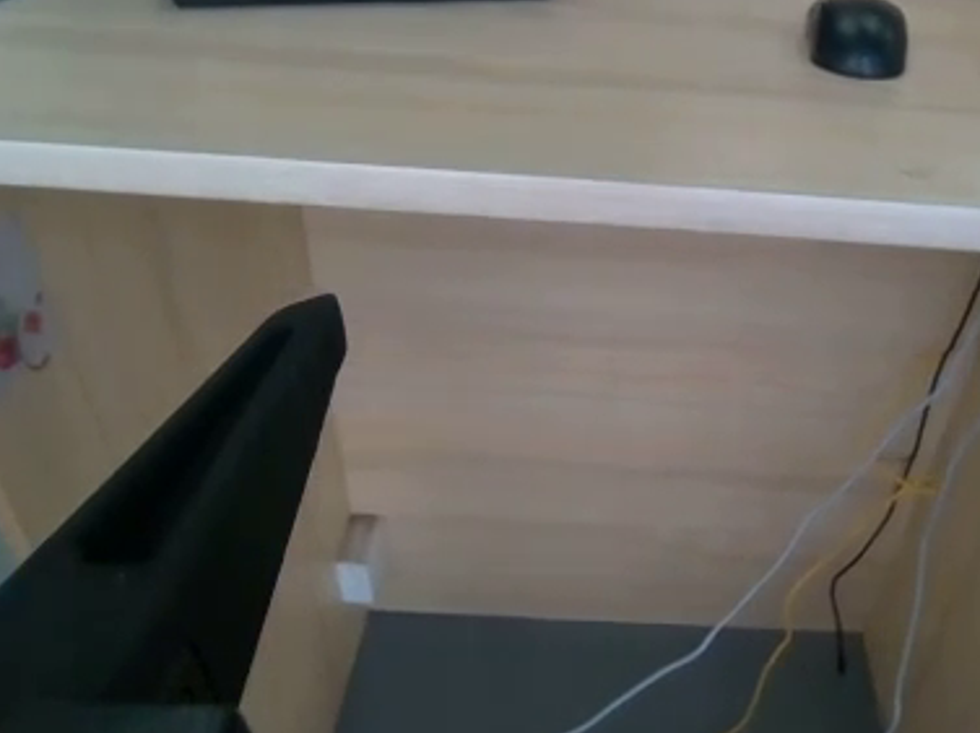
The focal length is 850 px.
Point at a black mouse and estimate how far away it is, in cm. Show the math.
Position in the image: (859, 27)
Edges: (807, 35), (905, 35)
Apparent size = 905 − 807 = 98 px
True size ≈ 5.1 cm
Distance = focal length × true size / apparent size = 850 × 5.1 / 98 = 44.2 cm
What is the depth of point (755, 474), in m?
1.030
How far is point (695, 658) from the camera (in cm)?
116.2
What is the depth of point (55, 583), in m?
0.077
